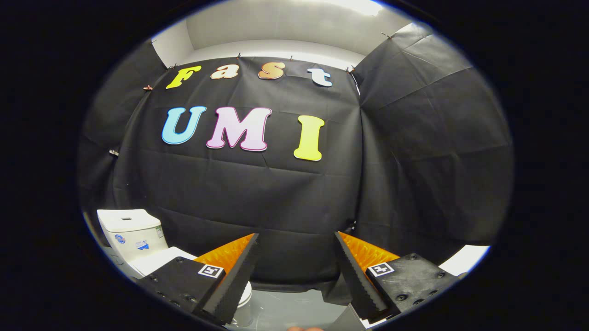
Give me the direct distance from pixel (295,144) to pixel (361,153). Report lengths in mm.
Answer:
419 mm
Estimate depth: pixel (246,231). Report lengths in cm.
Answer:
71.7 cm
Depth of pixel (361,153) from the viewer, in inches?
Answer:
34.9 in
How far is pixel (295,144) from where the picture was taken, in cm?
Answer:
83.2 cm
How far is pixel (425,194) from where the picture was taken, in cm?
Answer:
49.0 cm
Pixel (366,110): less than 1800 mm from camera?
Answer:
Yes
